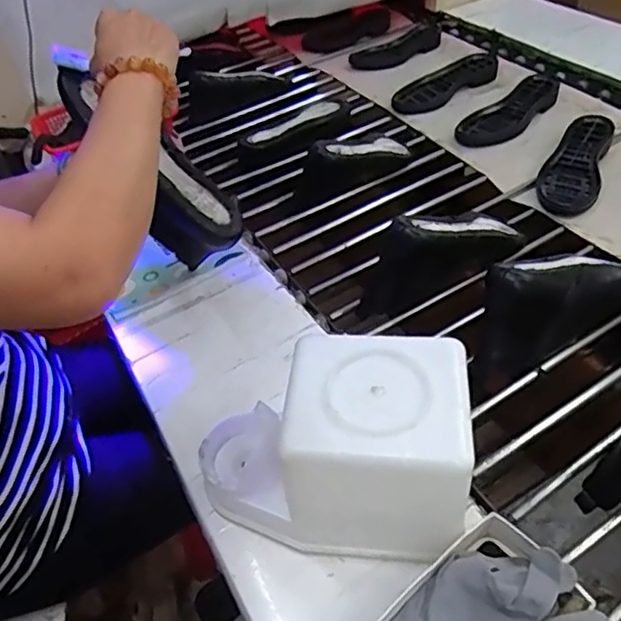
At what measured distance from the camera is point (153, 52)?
54.7 centimetres

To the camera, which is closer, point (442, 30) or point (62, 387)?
point (62, 387)

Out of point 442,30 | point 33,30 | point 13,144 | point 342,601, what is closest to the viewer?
point 342,601

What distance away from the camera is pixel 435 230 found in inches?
29.76

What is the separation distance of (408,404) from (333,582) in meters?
0.189

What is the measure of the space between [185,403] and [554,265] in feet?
1.560

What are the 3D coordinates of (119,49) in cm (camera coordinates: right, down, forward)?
(-17.7, -24.2, 54.3)

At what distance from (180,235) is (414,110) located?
0.675 meters

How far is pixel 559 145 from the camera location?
105.9cm

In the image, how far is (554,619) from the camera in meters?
0.445

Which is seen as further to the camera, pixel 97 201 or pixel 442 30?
pixel 442 30

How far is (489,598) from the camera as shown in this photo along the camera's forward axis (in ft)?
1.495

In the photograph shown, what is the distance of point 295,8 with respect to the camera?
4.500ft

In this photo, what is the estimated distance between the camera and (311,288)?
870mm

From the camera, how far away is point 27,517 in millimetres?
614

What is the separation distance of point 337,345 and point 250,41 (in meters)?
1.327

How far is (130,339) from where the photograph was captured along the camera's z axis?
0.772m

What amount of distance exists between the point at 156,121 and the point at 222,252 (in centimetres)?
35.0

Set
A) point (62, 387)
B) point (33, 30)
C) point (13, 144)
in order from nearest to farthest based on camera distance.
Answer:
1. point (62, 387)
2. point (33, 30)
3. point (13, 144)

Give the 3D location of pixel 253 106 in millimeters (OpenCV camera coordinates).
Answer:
(-129, -459, 1317)

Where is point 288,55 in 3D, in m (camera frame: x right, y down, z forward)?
(-0.059, -0.683, 1.565)

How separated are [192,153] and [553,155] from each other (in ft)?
2.297

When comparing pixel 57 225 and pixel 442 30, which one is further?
pixel 442 30
